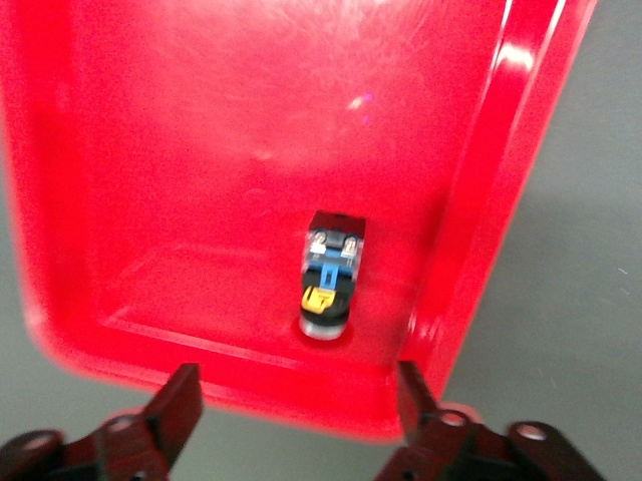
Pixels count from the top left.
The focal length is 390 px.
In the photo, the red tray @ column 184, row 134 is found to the left of the gripper.
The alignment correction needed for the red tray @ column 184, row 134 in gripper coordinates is 7 centimeters to the left and 12 centimeters up.
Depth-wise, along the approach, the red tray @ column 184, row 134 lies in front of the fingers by 6 centimeters.
